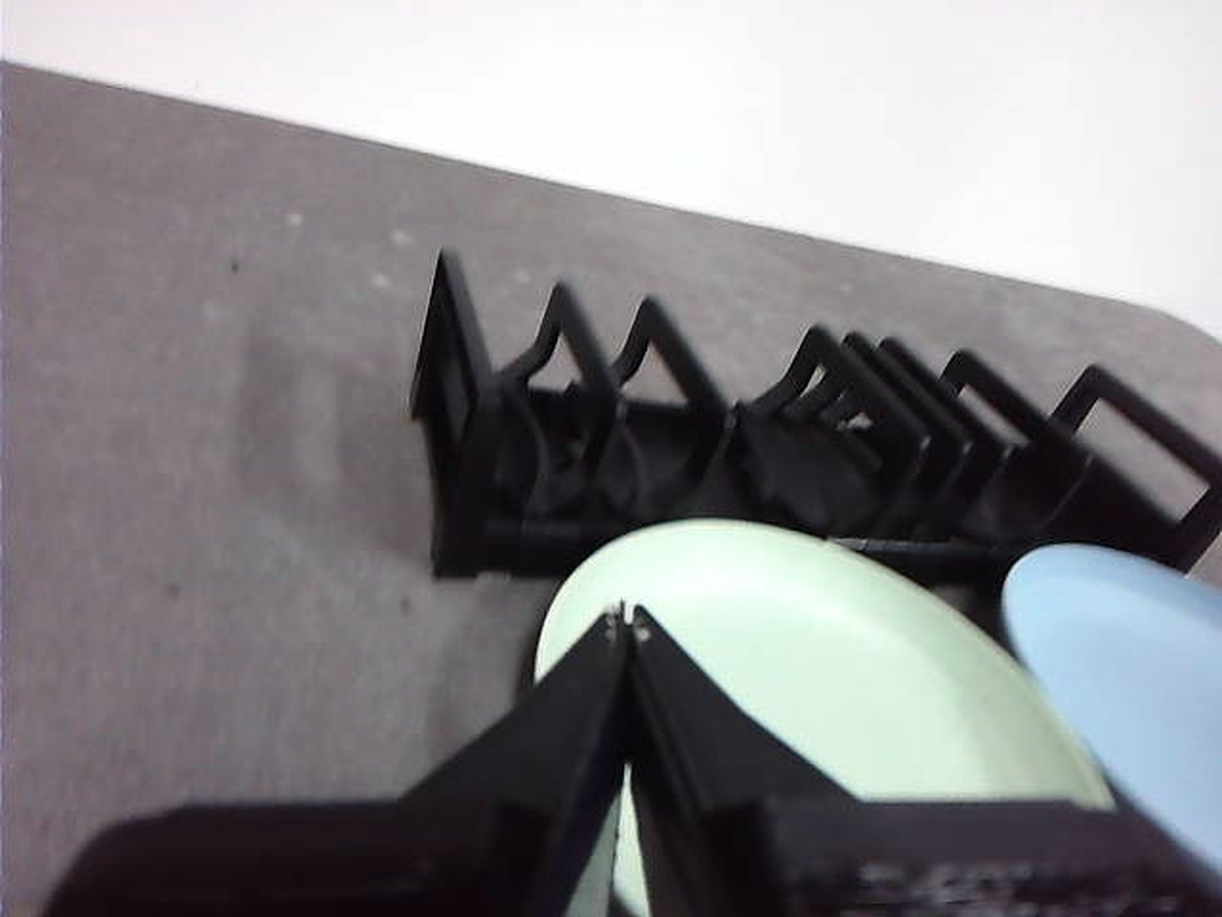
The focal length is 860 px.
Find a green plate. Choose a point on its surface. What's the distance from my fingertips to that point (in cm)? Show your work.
Where the fingertips would meet: pixel (625, 634), depth ≈ 13.3 cm
Green plate: pixel (842, 671), depth ≈ 34.4 cm
Forward = object depth - fingertip depth = 34.4 - 13.3 = 21.1 cm
Right of the fingertips ≈ 8.6 cm
Down from the fingertips ≈ 5.7 cm
Total distance = sqrt(forward^2 + right^2 + down^2) = sqrt(21.1^2 + 8.6^2 + 5.7^2) = 23.5 cm
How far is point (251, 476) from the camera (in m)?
0.330
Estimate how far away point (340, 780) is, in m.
0.243
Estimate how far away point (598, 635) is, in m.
0.118
